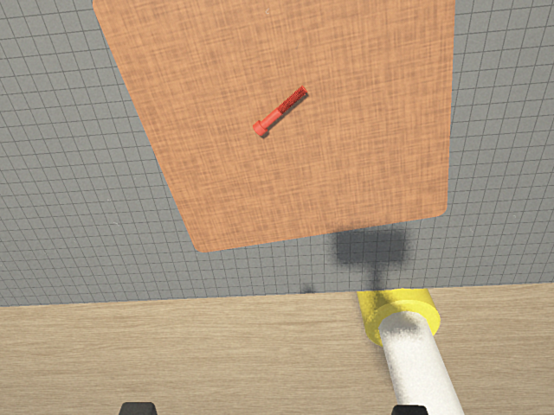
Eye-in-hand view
[INFO] distance from fingertips to the bolt: 0.260 m.
[INFO] horizontal and vertical fingertip correction for pixel column 49, row 81: 0.197 m to the left, 0.026 m up.
[INFO] gripper advance needed to reach pixel column 324, row 126: 0.269 m.
[INFO] TCP approach distance pixel column 49, row 81: 0.274 m.
[INFO] pixel column 324, row 126 offset left or right of the fingertips: 0.044 m to the right.
